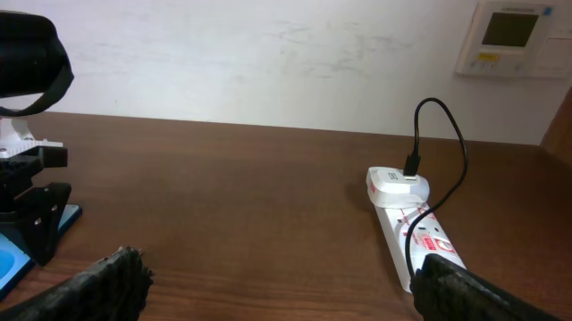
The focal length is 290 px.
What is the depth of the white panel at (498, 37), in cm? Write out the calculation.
Actual size ≈ 13.8 cm
Edge pixels: (467, 36), (544, 39)
Apparent size = √((544 - 467)² + (39 - 36)²) = 77 px
Depth = focal length · actual size / apparent size = 290 · 13.8 / 77 = 52.0 cm
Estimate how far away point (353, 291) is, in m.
0.28
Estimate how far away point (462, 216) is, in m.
0.40
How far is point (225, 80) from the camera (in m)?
0.58
